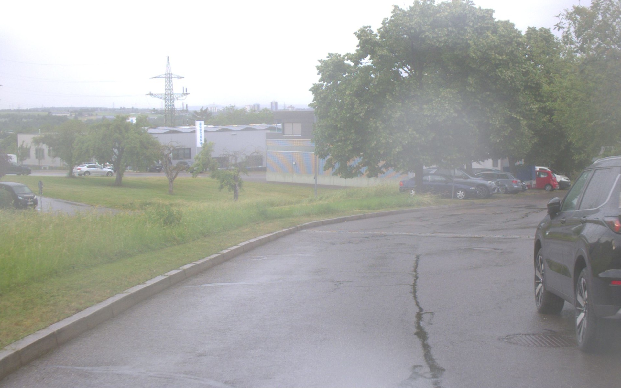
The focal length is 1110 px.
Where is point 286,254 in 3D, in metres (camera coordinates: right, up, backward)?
(-0.41, -1.18, -20.45)

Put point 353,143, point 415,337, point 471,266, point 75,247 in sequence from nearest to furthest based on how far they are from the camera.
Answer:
point 415,337 → point 75,247 → point 471,266 → point 353,143

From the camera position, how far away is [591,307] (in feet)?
31.7

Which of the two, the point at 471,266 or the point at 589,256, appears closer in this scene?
the point at 589,256

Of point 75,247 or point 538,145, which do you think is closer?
point 75,247

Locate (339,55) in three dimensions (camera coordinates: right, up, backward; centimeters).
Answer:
(139, 599, -4971)

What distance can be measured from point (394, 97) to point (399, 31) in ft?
9.34

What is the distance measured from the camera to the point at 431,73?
50051mm

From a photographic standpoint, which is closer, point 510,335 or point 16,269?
point 510,335

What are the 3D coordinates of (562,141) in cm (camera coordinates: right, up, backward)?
(1728, 327, -7548)

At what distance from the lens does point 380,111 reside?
47950 millimetres

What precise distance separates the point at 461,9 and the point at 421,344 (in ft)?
129

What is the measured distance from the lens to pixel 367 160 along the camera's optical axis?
156 feet

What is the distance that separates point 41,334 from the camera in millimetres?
9597

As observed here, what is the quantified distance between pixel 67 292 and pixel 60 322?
231cm

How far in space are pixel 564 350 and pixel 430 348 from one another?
1.22m

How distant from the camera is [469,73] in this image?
5080 cm

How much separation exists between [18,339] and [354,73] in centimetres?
4199

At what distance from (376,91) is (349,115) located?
10.5 ft

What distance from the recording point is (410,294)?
558 inches

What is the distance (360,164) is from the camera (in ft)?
157

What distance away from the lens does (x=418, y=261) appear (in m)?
19.2

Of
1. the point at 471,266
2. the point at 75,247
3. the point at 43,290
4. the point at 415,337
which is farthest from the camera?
the point at 471,266
